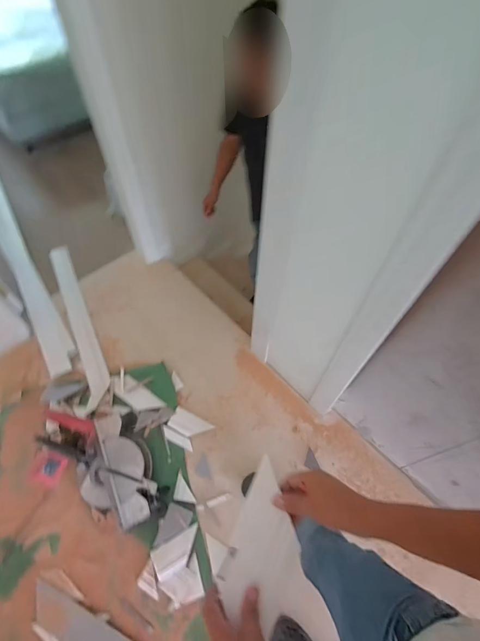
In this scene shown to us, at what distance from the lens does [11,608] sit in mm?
1085

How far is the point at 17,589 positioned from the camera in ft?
3.658

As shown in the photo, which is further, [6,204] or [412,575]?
[6,204]

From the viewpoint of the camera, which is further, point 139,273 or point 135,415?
point 139,273

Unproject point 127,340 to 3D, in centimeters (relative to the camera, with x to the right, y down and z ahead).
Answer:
(-57.0, 10.3, 167.0)

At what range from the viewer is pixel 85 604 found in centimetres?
110.5

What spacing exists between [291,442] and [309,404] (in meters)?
0.188

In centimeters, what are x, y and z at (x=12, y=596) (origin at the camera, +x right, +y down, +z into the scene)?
(-75.8, 92.0, 109.9)

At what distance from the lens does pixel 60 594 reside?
1.116 metres

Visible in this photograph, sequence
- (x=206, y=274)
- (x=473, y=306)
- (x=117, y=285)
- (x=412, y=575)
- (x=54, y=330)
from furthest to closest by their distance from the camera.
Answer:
(x=206, y=274) → (x=117, y=285) → (x=54, y=330) → (x=412, y=575) → (x=473, y=306)

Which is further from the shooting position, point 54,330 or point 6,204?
point 6,204

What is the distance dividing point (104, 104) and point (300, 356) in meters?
1.260

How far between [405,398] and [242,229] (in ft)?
4.772

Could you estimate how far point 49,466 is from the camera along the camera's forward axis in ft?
3.982

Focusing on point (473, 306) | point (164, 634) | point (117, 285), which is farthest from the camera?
point (117, 285)

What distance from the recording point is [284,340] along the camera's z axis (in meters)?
1.349

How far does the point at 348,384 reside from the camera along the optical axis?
1262mm

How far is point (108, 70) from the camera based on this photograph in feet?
3.857

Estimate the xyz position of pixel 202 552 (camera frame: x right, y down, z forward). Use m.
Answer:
(-0.137, 0.844, 1.197)

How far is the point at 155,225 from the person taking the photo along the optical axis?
5.730 feet

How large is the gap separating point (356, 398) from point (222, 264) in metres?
1.310

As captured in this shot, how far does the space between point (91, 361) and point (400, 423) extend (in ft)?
4.462

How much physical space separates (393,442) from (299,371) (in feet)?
1.479
